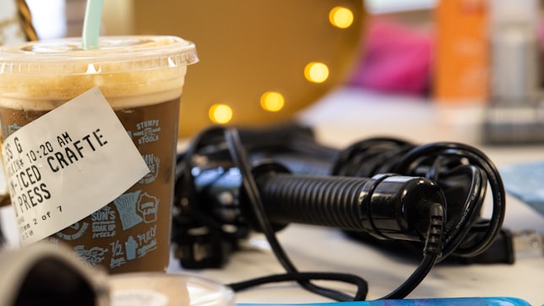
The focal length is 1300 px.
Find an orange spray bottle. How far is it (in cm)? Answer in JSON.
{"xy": [461, 24], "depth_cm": 114.5}
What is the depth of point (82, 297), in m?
0.484
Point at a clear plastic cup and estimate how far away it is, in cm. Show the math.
Position in the image: (140, 117)
Edges: (69, 39), (133, 270)
Apparent size = √((133 − 69)² + (270 − 39)²) = 240 px
Actual size ≈ 11.4 cm
Depth = focal length × actual size ÷ apparent size = 1300 × 11.4 ÷ 240 = 61.8 cm
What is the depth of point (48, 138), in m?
0.607
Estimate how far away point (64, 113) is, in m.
0.601
